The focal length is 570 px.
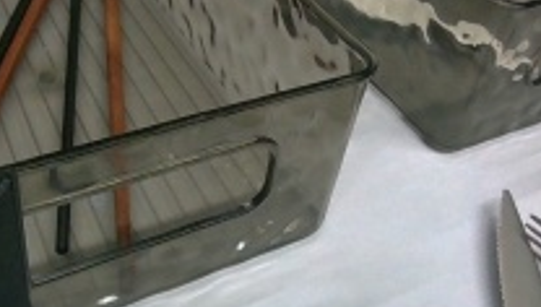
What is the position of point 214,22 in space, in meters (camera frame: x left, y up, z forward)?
(0.026, 0.061, 0.263)

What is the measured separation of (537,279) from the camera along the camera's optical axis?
0.690 ft

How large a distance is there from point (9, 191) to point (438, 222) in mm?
189

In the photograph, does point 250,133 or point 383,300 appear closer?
point 250,133

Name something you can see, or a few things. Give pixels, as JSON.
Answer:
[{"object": "clear bins", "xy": [89, 63]}]

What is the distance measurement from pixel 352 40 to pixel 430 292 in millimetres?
96

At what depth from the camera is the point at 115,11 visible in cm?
30.6

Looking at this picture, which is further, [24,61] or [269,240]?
[24,61]

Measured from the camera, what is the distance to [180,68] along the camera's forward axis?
28.3cm

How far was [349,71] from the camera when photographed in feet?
0.603

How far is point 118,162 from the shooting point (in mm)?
138

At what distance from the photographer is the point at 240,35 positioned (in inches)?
9.59

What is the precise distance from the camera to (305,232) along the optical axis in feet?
0.703

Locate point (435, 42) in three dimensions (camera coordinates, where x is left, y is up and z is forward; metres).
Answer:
(-0.070, 0.047, 0.246)

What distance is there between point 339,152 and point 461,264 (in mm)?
73

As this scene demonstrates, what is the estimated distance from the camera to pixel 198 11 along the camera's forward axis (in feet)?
0.902

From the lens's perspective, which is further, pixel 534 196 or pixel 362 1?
pixel 362 1

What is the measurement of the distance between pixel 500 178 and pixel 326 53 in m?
0.115
